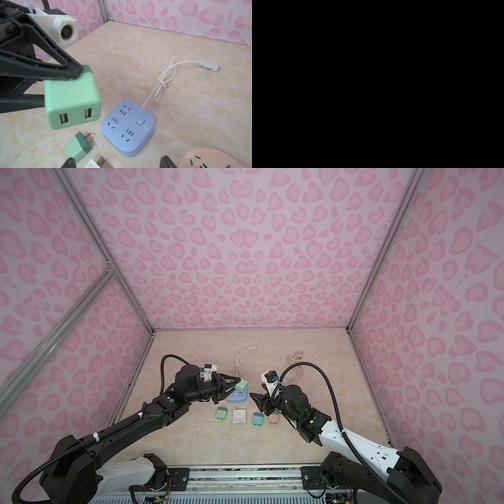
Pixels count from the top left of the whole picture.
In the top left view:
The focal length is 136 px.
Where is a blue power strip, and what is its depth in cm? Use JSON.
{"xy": [127, 127], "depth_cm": 27.9}
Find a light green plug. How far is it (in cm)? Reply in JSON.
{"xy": [71, 100], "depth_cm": 9.8}
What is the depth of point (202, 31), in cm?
50.5
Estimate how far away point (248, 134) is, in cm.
25.3
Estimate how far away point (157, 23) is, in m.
0.618
